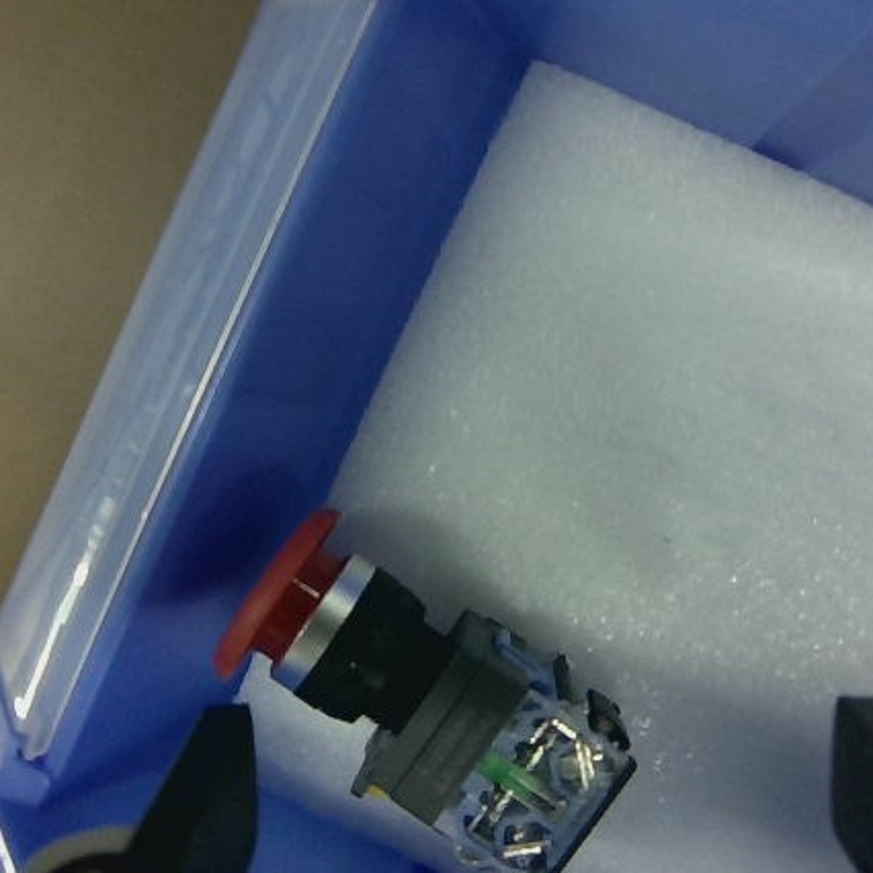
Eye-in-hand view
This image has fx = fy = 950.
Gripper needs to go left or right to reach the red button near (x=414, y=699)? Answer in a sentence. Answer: To bring the tool in line with the red button near (x=414, y=699), nudge it left.
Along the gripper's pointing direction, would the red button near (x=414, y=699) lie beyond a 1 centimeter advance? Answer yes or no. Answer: yes
